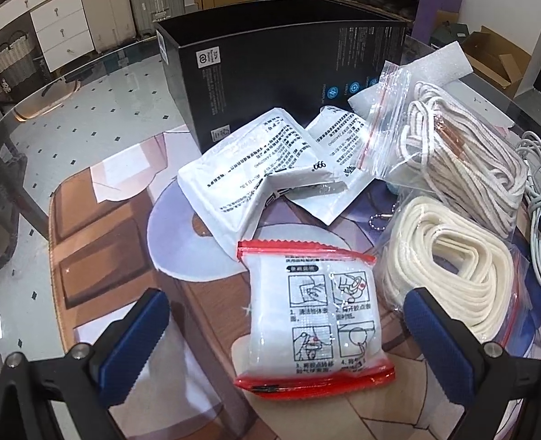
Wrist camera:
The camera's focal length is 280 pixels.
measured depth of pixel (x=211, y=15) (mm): 188
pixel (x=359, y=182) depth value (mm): 152
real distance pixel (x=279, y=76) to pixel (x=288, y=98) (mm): 18
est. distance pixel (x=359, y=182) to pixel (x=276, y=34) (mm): 96
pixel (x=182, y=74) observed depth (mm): 126
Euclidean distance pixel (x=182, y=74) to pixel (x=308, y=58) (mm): 75
